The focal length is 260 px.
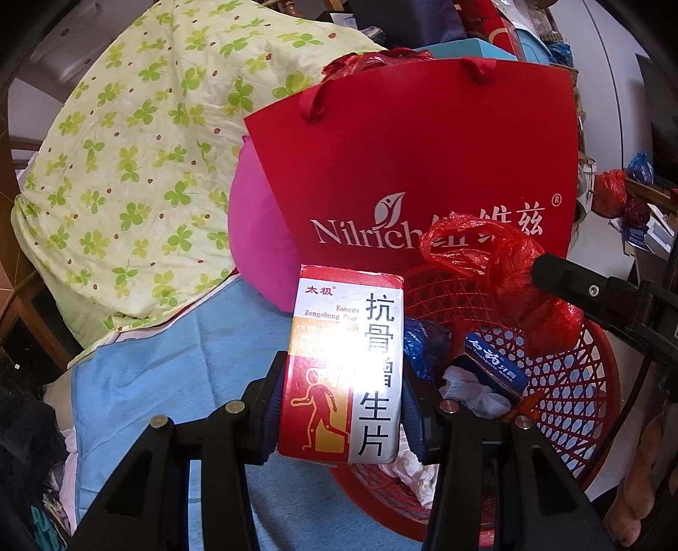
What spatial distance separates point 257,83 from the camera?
448 millimetres

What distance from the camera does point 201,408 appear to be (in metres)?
0.352

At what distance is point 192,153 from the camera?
2.319 feet

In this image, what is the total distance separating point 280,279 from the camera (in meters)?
0.433

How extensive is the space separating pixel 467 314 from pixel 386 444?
0.686ft

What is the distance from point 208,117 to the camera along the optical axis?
54.1 cm

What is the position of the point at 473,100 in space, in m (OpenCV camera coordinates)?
(0.101, -0.142, 0.135)

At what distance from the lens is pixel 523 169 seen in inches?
6.46

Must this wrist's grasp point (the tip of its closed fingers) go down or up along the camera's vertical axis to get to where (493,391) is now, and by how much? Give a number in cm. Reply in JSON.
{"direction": "down", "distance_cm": 5.7}

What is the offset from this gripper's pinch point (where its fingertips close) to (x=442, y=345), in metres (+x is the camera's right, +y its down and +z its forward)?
(0.098, 0.016, 0.098)

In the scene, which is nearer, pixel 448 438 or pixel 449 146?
pixel 448 438

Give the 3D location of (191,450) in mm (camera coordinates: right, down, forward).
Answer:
(-47, 52, 63)

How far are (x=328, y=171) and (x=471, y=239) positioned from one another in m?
0.145

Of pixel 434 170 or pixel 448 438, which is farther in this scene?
pixel 434 170

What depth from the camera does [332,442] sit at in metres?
0.085

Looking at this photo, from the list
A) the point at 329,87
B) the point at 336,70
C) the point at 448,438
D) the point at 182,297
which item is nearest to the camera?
the point at 448,438

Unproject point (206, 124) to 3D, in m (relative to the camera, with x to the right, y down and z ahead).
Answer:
(-0.376, -0.474, 0.557)

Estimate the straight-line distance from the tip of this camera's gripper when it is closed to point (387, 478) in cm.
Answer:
10.7

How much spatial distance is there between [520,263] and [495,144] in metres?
0.112

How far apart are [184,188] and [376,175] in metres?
0.842

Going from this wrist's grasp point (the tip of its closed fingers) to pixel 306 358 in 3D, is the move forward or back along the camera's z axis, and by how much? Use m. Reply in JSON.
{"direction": "back", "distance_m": 0.034}

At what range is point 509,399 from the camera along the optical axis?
0.186 metres

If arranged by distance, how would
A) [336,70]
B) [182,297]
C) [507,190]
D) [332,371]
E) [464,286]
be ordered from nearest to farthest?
[332,371] < [507,190] < [464,286] < [336,70] < [182,297]

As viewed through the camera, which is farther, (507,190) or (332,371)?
(507,190)

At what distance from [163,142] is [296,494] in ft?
3.430

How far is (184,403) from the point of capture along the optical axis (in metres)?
0.371

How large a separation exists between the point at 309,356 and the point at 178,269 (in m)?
0.826
